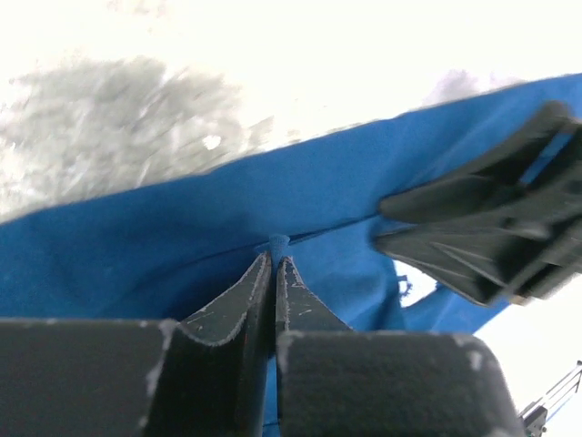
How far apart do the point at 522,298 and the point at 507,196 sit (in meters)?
0.06

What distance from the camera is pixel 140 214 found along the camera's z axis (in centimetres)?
16.2

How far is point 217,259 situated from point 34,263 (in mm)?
80

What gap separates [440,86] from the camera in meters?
0.28

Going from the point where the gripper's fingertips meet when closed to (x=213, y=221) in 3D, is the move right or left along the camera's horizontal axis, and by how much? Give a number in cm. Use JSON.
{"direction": "left", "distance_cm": 3.3}

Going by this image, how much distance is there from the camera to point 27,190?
0.14 metres

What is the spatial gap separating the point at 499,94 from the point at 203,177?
284 mm

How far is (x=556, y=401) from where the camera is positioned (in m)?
0.69

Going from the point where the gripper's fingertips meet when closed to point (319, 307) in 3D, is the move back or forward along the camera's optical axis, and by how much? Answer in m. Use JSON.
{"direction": "back", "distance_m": 0.059}

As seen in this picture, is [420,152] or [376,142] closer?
[376,142]

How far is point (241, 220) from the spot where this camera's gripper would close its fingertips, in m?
0.05

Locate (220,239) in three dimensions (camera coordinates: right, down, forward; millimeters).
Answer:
(-36, 10, 186)

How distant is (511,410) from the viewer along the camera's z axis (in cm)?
3.0

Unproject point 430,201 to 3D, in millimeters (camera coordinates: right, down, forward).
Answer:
(96, -13, 243)

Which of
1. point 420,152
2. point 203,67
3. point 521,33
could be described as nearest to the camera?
point 203,67

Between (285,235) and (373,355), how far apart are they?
0.18 metres

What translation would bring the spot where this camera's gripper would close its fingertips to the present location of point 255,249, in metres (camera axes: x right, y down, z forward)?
(-0.013, -0.002, 0.050)

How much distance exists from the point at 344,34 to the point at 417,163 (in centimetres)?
10.7

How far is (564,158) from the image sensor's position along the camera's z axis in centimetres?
19.0

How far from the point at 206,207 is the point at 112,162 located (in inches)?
1.86

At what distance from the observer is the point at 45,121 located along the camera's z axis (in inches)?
5.59

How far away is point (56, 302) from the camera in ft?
0.46

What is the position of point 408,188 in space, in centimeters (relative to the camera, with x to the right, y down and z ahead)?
(8.9, -2.4, 26.5)

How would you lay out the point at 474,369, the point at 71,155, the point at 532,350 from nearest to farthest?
the point at 474,369 → the point at 71,155 → the point at 532,350

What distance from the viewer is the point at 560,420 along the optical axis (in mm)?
769

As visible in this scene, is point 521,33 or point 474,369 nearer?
point 474,369

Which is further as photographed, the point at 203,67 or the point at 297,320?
the point at 203,67
